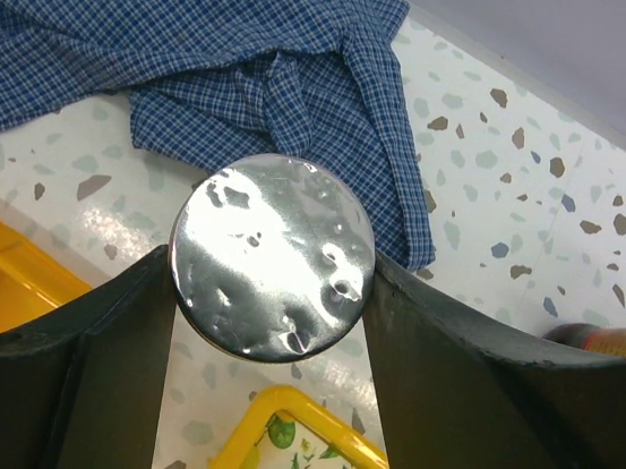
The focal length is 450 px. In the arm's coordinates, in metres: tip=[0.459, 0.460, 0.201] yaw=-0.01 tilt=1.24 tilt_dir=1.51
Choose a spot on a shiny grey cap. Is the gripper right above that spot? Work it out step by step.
Shiny grey cap: at (273, 258)
Spot straight below the gripper: (268, 257)
Gap right in the picture ≈ -0.002 m
Gap up in the picture ≈ -0.008 m
Picture right, in the arm's axes = (cos(yaw), sin(yaw)) = (cos(-0.01), sin(-0.01)) = (1.000, -0.010)
Picture up, in the arm's axes = (-sin(yaw), cos(yaw)) = (0.010, 1.000)
Move = gap right × picture right + gap up × picture up = -0.002 × (1.000, -0.010) + (-0.008) × (0.010, 1.000) = (-0.002, -0.008) m
Goal = tip + move = (0.459, 0.460) + (-0.002, -0.008) = (0.457, 0.452) m
Distance to move = √((-0.002)² + (-0.008)²) = 0.008 m
Lined up (within 0.02 m)? 0.008 < 0.02, so yes
